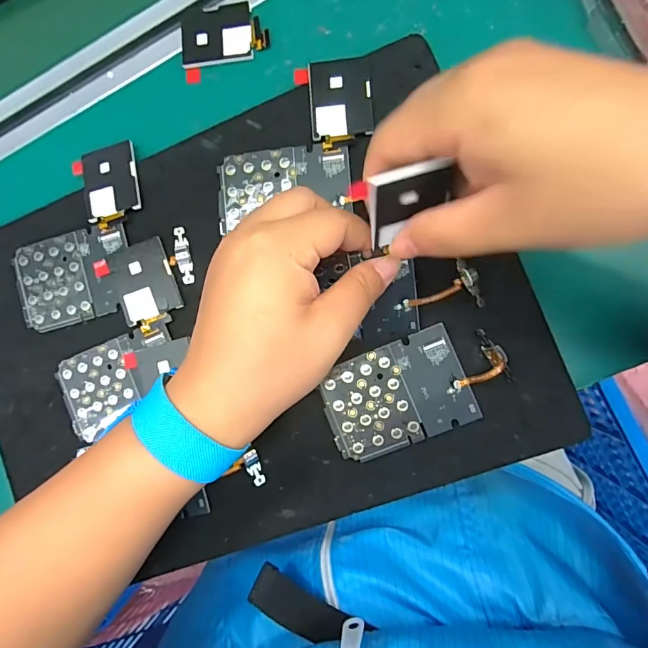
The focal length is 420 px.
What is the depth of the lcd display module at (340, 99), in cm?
24.8
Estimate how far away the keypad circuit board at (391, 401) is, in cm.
23.7
